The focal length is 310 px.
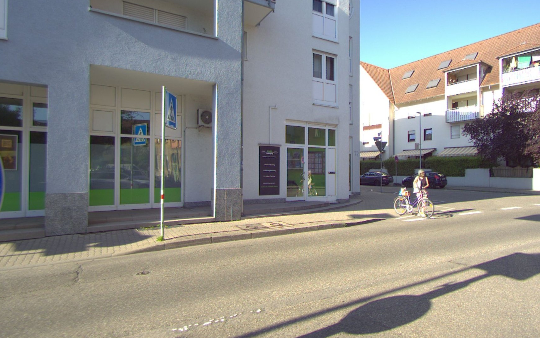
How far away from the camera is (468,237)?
800cm

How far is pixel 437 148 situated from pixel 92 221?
3454cm

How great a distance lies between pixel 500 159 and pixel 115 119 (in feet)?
109

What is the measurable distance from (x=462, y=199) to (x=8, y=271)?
19.7 metres

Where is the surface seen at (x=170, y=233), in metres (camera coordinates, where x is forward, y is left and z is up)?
(8.64, 2.75, -1.71)

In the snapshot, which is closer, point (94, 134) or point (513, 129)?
point (94, 134)

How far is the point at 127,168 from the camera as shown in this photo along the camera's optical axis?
383 inches

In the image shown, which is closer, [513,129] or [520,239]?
[520,239]

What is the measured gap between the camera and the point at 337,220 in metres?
11.0

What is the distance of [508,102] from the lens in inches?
952

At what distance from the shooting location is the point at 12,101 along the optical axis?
6.79 meters

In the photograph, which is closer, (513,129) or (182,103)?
(182,103)

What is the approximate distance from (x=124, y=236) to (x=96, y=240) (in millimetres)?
628

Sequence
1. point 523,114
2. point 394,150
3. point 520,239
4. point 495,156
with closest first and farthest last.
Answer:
point 520,239
point 523,114
point 495,156
point 394,150

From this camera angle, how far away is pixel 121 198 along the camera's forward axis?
31.6 feet

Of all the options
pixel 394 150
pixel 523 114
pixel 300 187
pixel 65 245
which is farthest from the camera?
pixel 394 150

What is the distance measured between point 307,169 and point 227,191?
588 centimetres

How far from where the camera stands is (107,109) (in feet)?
31.0

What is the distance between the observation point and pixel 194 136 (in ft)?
34.5

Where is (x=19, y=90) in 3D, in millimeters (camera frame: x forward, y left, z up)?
(6908, 5499, 1666)

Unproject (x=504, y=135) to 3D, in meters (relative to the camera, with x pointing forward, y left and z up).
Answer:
(24.98, -19.28, 2.62)

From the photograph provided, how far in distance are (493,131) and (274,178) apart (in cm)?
2199

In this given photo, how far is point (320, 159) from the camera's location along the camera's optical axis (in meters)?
14.1
